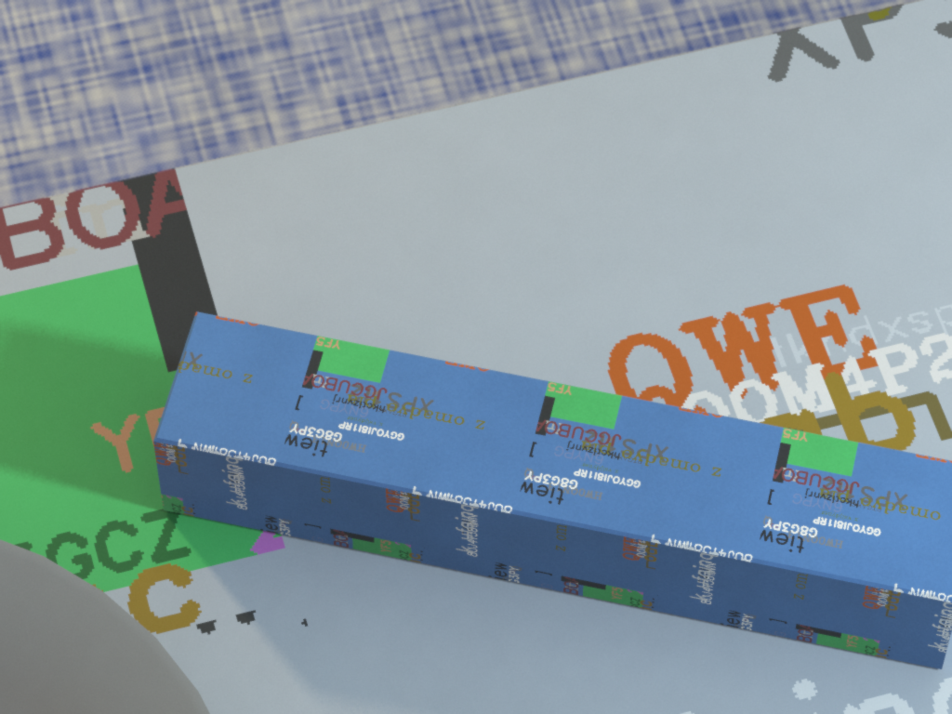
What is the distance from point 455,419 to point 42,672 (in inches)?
4.78

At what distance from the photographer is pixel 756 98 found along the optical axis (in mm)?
967

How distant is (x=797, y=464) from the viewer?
860 millimetres

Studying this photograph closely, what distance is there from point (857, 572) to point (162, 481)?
0.591 feet

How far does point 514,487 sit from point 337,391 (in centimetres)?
5.3

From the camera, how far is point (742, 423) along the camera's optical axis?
866mm

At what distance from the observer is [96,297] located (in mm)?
930

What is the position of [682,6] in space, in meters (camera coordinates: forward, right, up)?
(1.848, 0.112, 0.190)

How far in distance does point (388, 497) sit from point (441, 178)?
12.5 cm

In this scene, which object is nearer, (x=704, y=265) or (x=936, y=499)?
(x=936, y=499)

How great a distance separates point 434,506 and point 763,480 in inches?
3.26

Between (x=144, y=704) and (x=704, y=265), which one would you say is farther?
(x=704, y=265)

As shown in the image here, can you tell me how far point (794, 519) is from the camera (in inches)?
33.52

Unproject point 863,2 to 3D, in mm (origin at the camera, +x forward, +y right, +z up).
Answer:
(1850, 210, 192)

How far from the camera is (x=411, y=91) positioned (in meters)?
1.816

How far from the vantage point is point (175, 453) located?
86.6cm

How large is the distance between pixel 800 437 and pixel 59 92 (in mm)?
1011

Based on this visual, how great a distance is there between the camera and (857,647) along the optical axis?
86.9 cm

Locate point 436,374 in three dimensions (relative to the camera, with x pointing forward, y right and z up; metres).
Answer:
(0.874, -0.010, -0.004)

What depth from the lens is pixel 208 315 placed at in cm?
88.3
